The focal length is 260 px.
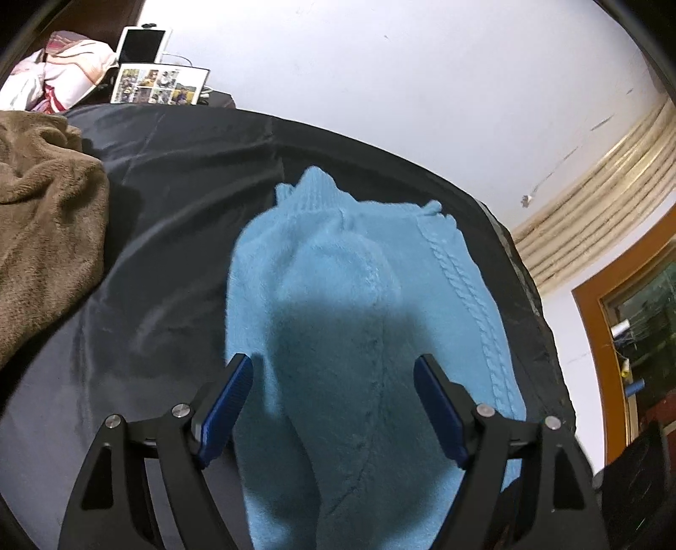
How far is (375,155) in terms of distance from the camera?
0.39 meters

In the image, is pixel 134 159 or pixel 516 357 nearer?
pixel 134 159

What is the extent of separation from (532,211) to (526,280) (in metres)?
0.86

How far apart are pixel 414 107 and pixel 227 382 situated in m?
0.98

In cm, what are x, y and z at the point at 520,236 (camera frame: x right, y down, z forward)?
(94.2, -25.3, 103.6)

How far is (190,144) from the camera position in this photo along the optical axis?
216 mm

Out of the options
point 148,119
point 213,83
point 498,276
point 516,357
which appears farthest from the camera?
point 213,83

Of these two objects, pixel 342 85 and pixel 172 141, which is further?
pixel 342 85

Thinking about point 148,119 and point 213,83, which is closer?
point 148,119

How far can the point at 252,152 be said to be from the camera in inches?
9.95

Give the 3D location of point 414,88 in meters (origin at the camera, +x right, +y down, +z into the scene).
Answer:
(0.277, -0.676, 0.659)

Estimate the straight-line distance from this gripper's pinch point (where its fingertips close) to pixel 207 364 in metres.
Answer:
0.08

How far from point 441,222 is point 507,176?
107.9 centimetres

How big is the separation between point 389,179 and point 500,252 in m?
0.33

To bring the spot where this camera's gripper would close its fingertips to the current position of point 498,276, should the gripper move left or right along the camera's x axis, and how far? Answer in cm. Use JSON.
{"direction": "right", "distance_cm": 31.7}

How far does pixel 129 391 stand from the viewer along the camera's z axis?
108 millimetres

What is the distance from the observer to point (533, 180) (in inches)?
35.84

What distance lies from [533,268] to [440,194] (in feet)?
2.98

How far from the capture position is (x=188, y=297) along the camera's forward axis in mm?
154

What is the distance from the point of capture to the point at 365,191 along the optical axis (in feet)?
1.04

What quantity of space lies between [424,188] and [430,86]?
0.58 m

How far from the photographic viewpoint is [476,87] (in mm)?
610

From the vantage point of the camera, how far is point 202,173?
0.21m

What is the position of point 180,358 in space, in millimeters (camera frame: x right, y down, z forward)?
(-94, 43, 135)

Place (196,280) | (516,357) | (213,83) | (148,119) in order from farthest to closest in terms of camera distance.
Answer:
(213,83) → (516,357) → (148,119) → (196,280)

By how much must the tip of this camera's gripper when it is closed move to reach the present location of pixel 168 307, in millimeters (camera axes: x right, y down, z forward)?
(-107, -22, 14)

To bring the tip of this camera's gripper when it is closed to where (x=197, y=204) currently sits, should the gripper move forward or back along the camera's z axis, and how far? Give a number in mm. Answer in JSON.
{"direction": "forward", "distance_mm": 59}
